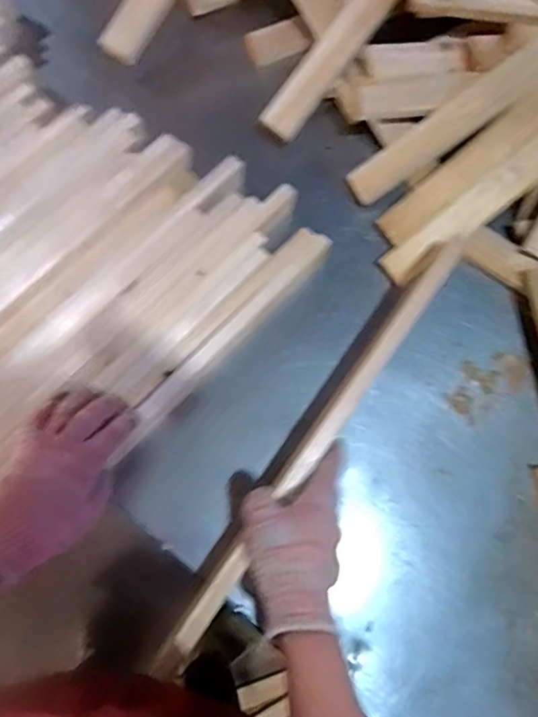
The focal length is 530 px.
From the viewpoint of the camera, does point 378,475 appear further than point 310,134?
No

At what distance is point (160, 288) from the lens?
0.570 metres

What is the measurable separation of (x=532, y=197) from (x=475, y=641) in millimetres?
495

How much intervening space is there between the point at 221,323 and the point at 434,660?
0.405 metres

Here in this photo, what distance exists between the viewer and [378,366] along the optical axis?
1.691 feet

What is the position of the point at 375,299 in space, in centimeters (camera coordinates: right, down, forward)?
(12.4, -6.9, 62.0)

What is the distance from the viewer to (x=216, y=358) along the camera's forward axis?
574mm

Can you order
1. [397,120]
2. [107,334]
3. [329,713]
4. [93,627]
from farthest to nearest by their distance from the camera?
1. [93,627]
2. [397,120]
3. [107,334]
4. [329,713]

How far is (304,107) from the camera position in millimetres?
628

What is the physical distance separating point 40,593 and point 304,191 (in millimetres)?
1105

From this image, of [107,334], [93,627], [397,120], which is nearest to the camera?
[107,334]

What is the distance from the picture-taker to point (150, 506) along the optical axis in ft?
1.846

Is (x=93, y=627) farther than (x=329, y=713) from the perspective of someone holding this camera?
Yes

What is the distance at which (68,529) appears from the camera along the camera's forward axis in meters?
0.465

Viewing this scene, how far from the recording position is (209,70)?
763mm

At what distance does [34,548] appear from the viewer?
0.450 meters

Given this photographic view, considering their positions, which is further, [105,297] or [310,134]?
[310,134]

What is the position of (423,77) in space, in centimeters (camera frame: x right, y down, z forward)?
(18.2, -33.2, 62.7)

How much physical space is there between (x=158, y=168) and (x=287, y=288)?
20.3 centimetres

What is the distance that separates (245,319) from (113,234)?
0.573 feet

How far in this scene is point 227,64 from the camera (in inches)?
30.33

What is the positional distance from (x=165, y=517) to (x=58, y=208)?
1.171ft

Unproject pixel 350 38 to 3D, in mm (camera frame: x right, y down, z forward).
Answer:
(94, -370, 615)
